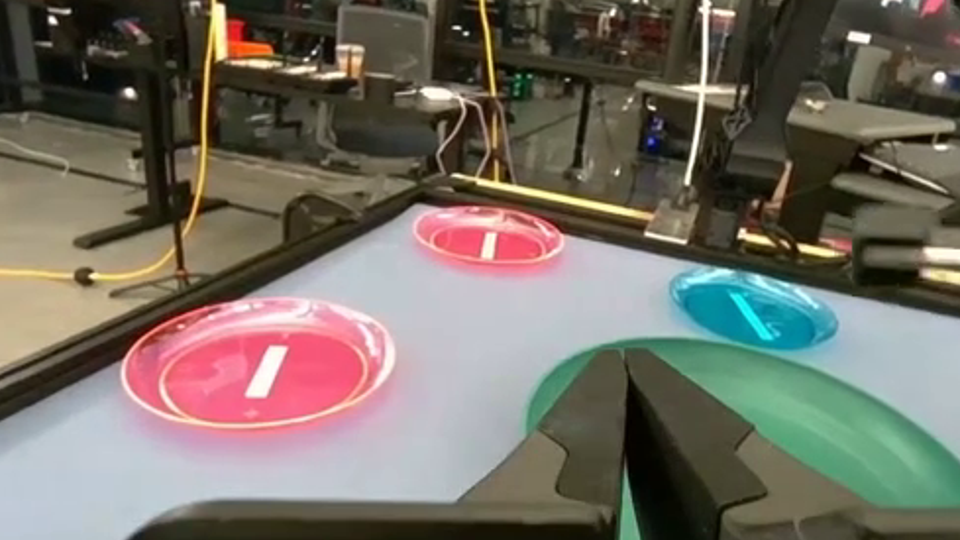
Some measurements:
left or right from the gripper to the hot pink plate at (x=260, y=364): left
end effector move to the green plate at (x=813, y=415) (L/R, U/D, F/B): right 147 millimetres, down 168 millimetres, forward 242 millimetres
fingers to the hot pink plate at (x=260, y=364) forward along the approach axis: 261 millimetres
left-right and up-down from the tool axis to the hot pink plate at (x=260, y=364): left 202 millimetres, down 143 millimetres
